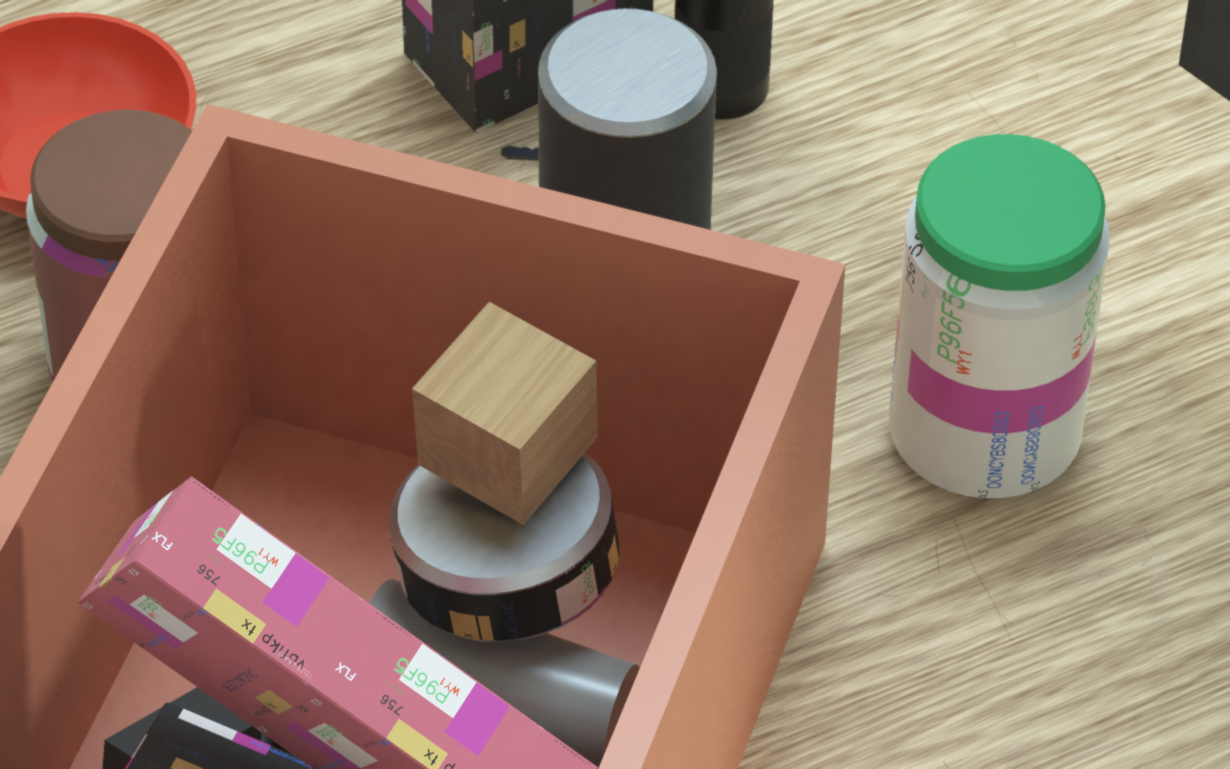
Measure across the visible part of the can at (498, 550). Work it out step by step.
Actual size ≈ 8.4 cm
Opposite edges: (395, 558), (618, 541)
Size in the image = sqrt((618 - 395)^2 + (558 - 541)^2) = 224 px
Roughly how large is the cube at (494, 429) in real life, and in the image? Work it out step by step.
Actual size ≈ 6.8 cm
Opposite edges: (461, 488), (549, 335)
Size in the image = sqrt((549 - 461)^2 + (488 - 335)^2) = 177 px
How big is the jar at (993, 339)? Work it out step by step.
Actual size ≈ 15.5 cm
Opposite edges: (974, 496), (1019, 135)
Size in the image = sqrt((1019 - 974)^2 + (496 - 135)^2) = 364 px
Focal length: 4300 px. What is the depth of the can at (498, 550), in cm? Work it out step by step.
Depth = focal length * actual size / size in the image = 4300 * 8.4 / 224 = 161.2 cm
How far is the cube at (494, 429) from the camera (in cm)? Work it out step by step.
Depth = focal length * actual size / size in the image = 4300 * 6.8 / 177 = 165.2 cm
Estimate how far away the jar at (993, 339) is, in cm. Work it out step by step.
Depth = focal length * actual size / size in the image = 4300 * 15.5 / 364 = 183.1 cm
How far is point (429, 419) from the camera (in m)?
1.599
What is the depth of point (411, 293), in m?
1.703
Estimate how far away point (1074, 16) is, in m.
1.957
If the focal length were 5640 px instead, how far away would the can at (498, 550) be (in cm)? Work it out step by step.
Depth = focal length * actual size / size in the image = 5640 * 8.4 / 224 = 211.5 cm
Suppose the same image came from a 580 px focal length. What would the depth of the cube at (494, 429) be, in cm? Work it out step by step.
Depth = focal length * actual size / size in the image = 580 * 6.8 / 177 = 22.3 cm
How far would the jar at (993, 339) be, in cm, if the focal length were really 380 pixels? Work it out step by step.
Depth = focal length * actual size / size in the image = 380 * 15.5 / 364 = 16.2 cm
